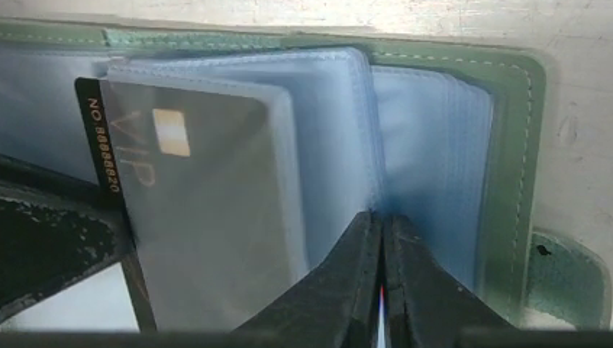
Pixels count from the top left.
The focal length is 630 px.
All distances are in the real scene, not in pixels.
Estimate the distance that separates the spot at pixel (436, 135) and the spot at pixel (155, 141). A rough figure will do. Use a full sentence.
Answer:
The straight-line distance between the spot at pixel (436, 135) and the spot at pixel (155, 141) is 66 mm.
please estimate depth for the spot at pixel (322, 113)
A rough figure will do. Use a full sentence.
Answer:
The distance from the camera to the spot at pixel (322, 113) comes out to 139 mm.
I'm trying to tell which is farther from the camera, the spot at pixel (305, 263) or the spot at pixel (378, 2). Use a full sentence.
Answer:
Between the spot at pixel (305, 263) and the spot at pixel (378, 2), the object deeper in the scene is the spot at pixel (305, 263).
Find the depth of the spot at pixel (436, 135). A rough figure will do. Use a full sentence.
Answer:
In this image, the depth of the spot at pixel (436, 135) is roughly 135 mm.
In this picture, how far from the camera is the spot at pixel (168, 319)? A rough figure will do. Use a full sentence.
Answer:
The z-distance from the camera to the spot at pixel (168, 319) is 182 mm.
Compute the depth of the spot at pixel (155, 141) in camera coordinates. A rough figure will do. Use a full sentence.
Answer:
The spot at pixel (155, 141) is at a depth of 154 mm.
